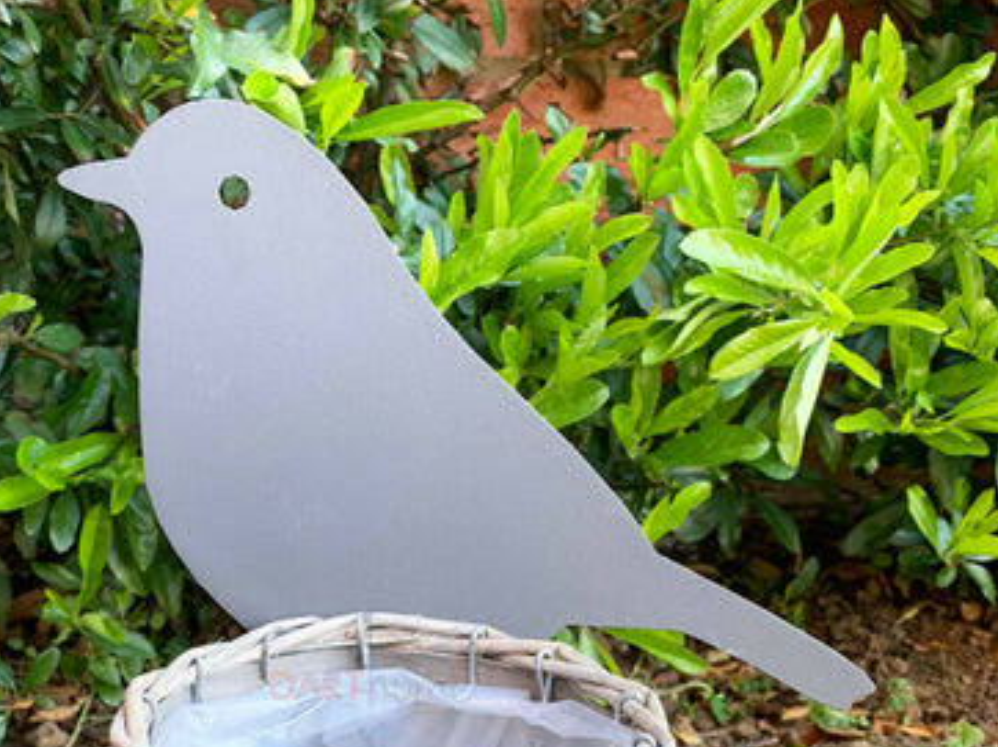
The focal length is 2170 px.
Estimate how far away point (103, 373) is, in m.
1.08
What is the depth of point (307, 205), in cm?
80.6
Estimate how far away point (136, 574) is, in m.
1.11
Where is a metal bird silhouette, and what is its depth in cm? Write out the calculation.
Position in the image: (365, 423)
Endpoints: (62, 175), (844, 704)
Apparent size = sqrt((844 - 62)^2 + (704 - 175)^2) = 944 px
Actual size: about 36.1 cm
Depth = focal length * actual size / apparent size = 2170 * 36.1 / 944 = 83.0 cm
